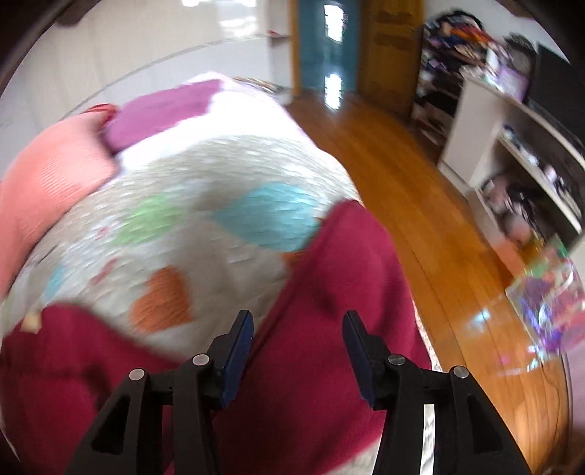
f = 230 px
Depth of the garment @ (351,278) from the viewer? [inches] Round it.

I'd say 6 inches.

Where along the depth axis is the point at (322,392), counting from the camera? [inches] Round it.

Approximately 4 inches.

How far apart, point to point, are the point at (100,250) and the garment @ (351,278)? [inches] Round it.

roughly 10 inches

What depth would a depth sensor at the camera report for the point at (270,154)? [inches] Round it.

It's roughly 10 inches from the lens.

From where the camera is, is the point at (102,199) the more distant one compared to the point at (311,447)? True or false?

true

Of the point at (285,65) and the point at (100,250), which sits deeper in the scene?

Looks like the point at (285,65).

